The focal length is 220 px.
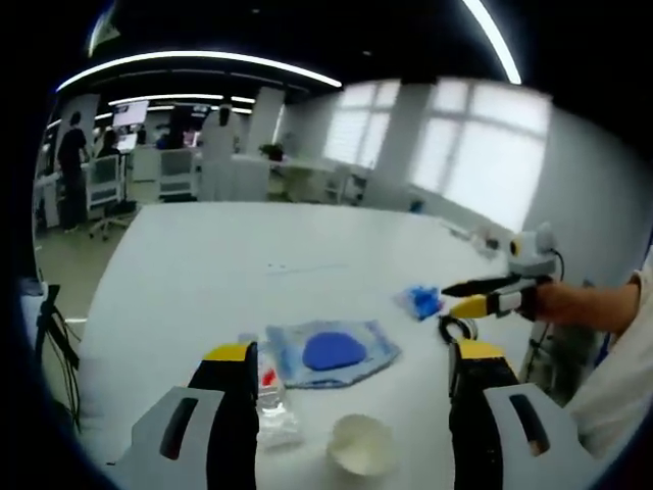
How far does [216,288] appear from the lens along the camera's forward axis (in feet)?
1.301

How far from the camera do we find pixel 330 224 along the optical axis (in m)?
0.941

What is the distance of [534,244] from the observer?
0.222 meters

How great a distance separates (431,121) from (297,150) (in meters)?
3.783

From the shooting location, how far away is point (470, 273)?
2.853ft

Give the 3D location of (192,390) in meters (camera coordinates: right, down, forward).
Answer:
(-0.057, 0.051, 0.051)

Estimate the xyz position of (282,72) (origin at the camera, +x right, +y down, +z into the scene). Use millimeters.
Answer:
(-1504, -4047, 3485)

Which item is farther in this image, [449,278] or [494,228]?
[494,228]

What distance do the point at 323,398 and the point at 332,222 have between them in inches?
31.26

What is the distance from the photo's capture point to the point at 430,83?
90.70 inches

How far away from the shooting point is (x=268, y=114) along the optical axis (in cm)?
451.0

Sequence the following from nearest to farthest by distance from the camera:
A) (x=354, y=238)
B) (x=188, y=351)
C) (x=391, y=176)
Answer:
(x=188, y=351)
(x=354, y=238)
(x=391, y=176)

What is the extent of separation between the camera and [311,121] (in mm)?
4615

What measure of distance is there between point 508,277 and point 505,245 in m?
2.232

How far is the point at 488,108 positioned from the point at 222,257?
2993mm

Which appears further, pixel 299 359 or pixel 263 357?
pixel 299 359

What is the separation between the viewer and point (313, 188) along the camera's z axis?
3128mm

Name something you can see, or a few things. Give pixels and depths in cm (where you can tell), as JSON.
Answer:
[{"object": "white cup", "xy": [359, 445]}, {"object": "crumpled blue bag", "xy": [420, 301], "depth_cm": 52.7}, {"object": "white table", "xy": [224, 255], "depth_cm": 51.0}, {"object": "standing person", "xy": [71, 163]}, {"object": "black cable", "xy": [454, 329]}]
